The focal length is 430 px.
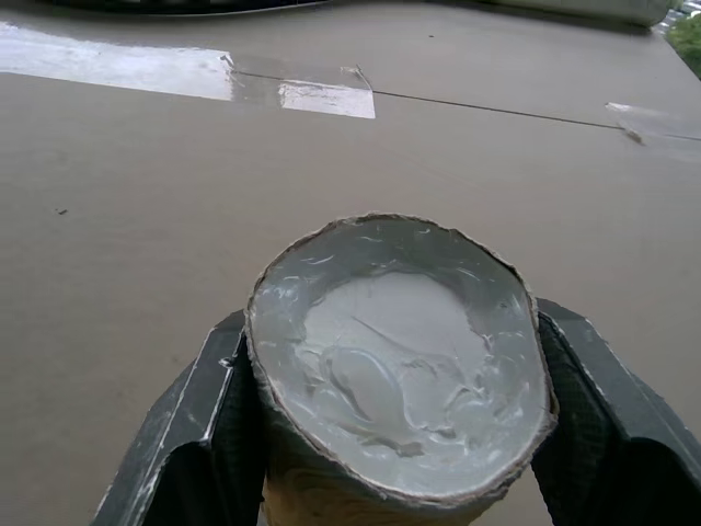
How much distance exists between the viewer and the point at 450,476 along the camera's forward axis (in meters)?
0.07

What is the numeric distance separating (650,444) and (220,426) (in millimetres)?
61

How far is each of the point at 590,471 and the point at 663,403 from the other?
0.59 inches

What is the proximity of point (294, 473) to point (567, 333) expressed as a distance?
0.177 ft

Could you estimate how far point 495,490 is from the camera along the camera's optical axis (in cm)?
6.4

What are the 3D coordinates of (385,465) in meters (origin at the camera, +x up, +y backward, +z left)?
(-0.031, -0.065, -0.006)

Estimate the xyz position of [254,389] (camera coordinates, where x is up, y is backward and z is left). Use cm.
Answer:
(-2.2, -7.7, 1.6)

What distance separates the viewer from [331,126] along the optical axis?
0.745ft

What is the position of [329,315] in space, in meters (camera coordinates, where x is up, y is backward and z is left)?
(-0.009, -0.078, 0.003)

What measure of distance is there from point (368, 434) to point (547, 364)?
0.120 feet

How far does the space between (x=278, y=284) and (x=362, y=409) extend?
0.03 meters

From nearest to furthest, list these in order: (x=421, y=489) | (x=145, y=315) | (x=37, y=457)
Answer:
(x=421, y=489), (x=37, y=457), (x=145, y=315)

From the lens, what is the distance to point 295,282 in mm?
81

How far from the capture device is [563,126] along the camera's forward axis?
0.27 m

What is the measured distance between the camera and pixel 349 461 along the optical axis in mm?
65

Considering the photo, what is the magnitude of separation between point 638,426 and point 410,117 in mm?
219

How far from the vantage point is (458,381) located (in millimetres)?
74

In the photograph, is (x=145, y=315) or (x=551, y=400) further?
(x=145, y=315)

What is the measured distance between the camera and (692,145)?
0.919 ft

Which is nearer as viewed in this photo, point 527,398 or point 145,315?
point 527,398

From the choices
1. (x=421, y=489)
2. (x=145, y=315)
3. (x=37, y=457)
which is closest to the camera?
(x=421, y=489)

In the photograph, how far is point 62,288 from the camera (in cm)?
13.0

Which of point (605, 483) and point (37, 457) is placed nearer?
point (605, 483)
